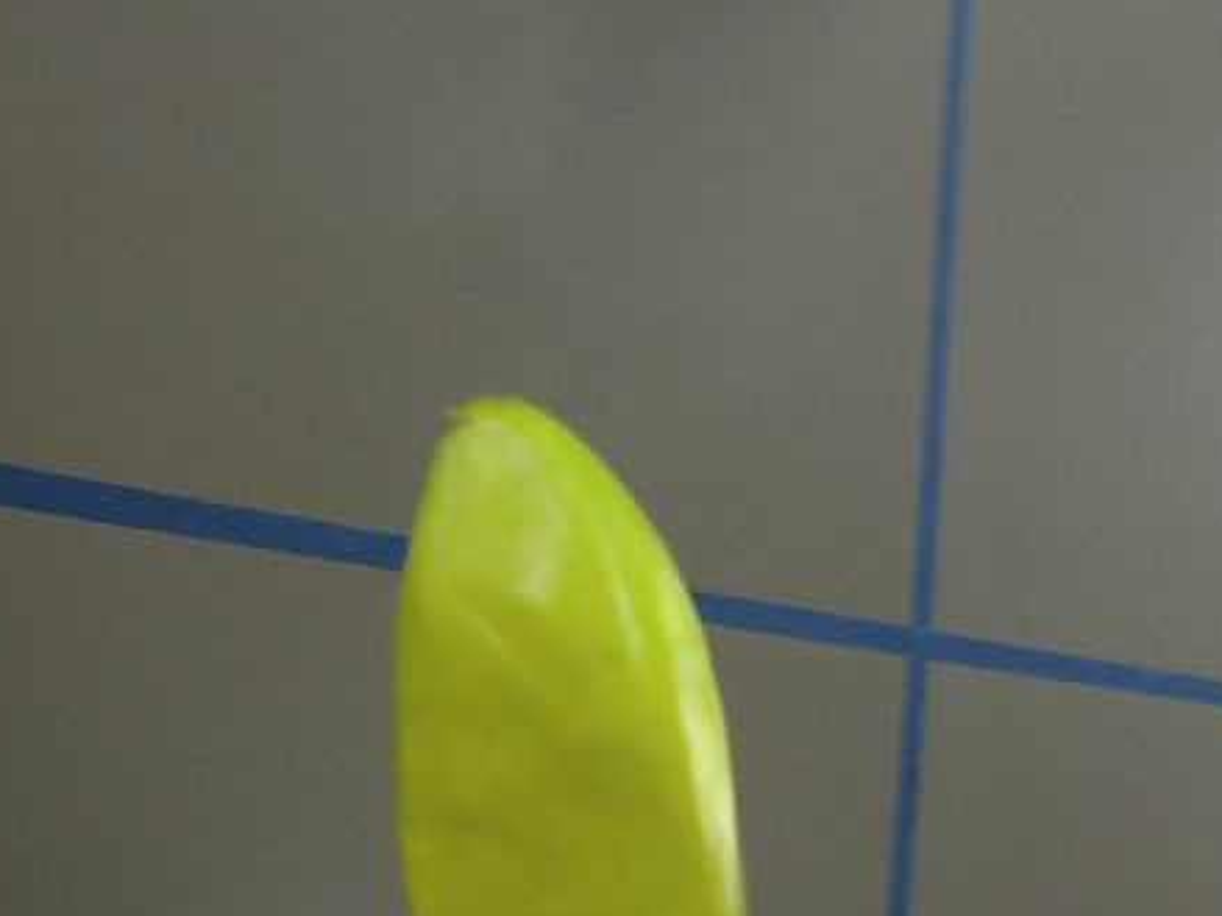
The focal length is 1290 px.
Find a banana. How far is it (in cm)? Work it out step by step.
Position in the image: (572, 864)
Endpoints: (399, 753), (723, 718)
Span in the image = sqrt((723 - 399)**2 + (753 - 718)**2) = 326 px
Physical span ~ 3.9 cm
Depth = focal length * physical span / span in the image = 1290 * 3.9 / 326 = 15.4 cm
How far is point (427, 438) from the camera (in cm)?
36.3
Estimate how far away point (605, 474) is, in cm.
16.0
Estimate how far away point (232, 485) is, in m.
0.340
